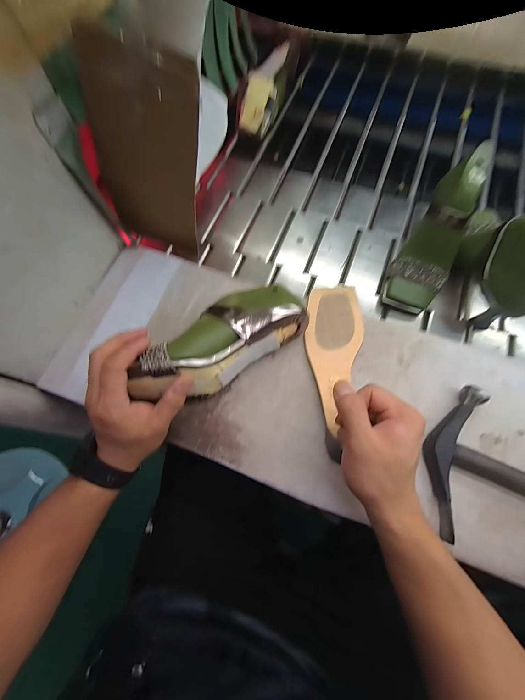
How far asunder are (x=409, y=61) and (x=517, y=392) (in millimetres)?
806

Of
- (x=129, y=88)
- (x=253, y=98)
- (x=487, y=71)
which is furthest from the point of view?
(x=487, y=71)

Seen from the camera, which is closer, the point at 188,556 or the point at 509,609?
the point at 188,556

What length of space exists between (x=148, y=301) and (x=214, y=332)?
0.476ft

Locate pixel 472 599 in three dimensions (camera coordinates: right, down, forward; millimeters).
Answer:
(171, 203, 234)

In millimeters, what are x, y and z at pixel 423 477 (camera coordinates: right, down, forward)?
(187, 148, 333)

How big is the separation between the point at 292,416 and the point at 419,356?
188mm

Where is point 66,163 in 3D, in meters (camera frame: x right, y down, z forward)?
(-0.219, -0.208, 0.321)

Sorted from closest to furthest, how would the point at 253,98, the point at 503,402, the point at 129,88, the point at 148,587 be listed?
the point at 129,88, the point at 503,402, the point at 148,587, the point at 253,98

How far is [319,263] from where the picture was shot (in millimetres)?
502

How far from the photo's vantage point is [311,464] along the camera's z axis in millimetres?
345

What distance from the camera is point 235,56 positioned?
1.803 ft

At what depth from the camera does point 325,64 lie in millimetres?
705

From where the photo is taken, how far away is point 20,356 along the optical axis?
34.7 centimetres

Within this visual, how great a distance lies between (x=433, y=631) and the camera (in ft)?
0.807

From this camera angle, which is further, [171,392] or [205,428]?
[205,428]

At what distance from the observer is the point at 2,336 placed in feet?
1.065

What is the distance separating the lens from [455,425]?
333 mm

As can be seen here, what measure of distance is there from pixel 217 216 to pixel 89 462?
17.77 inches

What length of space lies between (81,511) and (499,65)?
45.47 inches

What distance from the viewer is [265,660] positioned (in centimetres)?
31.4

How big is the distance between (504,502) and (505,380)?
146 mm

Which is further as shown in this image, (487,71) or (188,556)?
(487,71)
